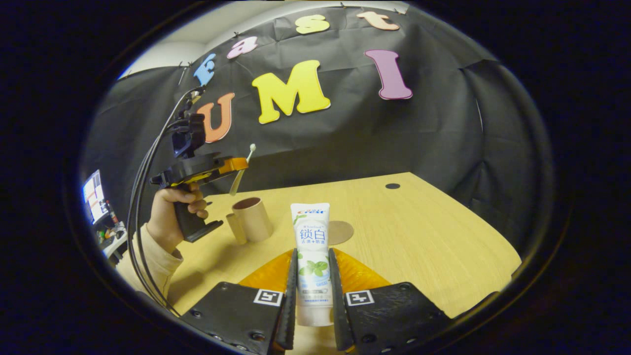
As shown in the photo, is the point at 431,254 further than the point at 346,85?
No

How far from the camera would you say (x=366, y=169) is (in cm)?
64.8

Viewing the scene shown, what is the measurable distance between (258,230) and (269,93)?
69.6cm

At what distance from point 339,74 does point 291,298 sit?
0.78m

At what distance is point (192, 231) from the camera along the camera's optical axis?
0.543 feet

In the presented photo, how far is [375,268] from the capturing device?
0.20m

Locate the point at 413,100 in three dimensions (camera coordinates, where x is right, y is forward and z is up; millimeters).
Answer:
(402, 478, 383)

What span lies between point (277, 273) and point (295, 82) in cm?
78.5

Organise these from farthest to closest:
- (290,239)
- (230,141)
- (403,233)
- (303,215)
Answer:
(230,141)
(290,239)
(403,233)
(303,215)

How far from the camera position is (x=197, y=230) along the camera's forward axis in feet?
0.57

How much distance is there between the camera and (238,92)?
659 mm

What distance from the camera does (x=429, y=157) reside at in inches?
21.28

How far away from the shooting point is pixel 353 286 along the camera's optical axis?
7.8cm

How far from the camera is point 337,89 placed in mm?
565

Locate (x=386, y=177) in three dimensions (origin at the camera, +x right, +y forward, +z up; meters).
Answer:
(0.282, 0.594, 0.019)

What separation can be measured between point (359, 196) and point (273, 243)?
0.30m

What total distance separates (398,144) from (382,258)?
0.53 m

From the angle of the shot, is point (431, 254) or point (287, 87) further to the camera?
point (287, 87)

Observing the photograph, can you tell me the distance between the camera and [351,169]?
0.66 m

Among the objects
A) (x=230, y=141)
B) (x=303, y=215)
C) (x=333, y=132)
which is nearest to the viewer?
(x=303, y=215)

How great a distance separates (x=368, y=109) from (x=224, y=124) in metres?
0.74

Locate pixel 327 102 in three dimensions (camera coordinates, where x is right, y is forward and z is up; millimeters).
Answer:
(43, 594, 381)

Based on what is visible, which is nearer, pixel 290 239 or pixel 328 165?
pixel 290 239
